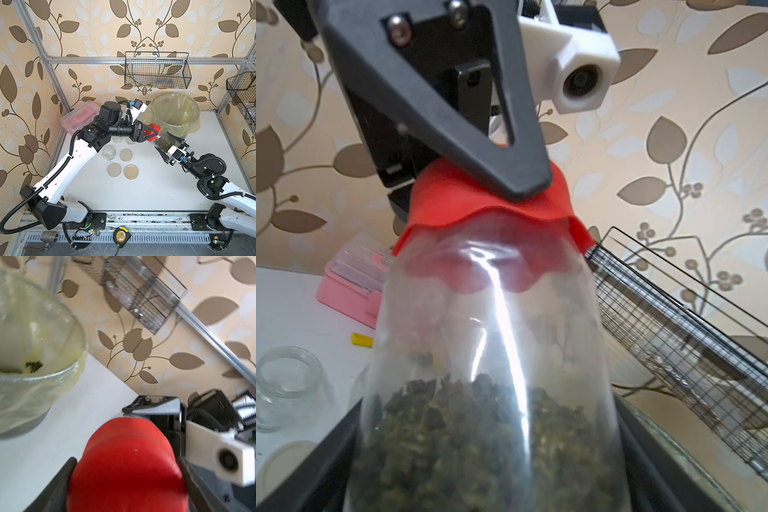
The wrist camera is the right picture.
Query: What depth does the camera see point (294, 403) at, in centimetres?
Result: 34.5
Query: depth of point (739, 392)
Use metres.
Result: 0.479
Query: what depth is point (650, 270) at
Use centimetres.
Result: 59.2
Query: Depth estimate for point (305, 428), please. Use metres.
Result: 0.383
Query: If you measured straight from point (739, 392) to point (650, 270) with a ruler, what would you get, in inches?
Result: 8.6
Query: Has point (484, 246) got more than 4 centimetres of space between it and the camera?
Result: Yes
